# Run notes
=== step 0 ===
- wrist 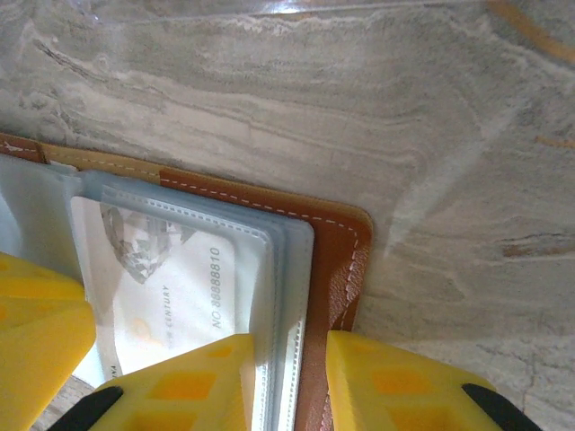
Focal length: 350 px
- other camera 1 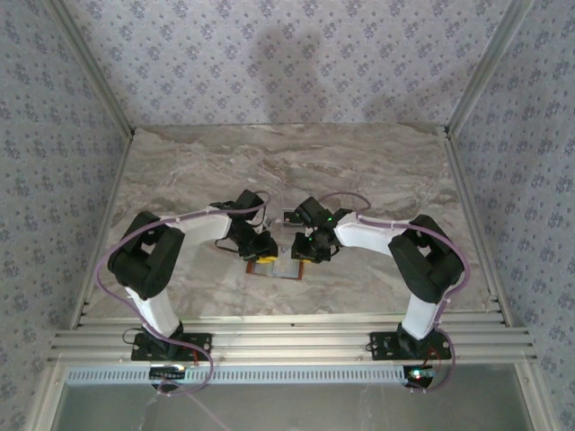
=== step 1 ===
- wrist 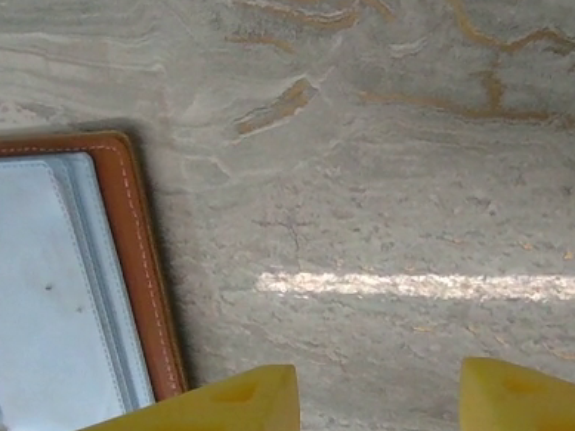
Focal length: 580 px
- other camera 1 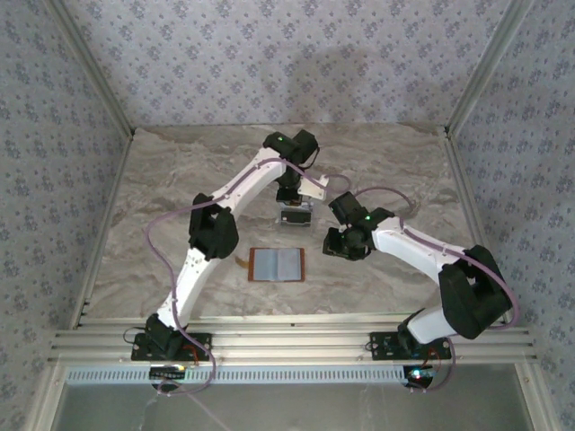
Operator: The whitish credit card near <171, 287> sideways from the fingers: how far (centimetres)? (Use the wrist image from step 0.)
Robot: Left by 3.5 centimeters.
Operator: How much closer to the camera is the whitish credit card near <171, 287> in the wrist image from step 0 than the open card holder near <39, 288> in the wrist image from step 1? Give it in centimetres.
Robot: 7.0 centimeters.
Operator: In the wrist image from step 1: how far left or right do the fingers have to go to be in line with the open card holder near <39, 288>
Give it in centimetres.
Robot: Left by 10.0 centimeters.
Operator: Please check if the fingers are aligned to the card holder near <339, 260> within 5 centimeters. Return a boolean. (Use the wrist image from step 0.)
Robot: True
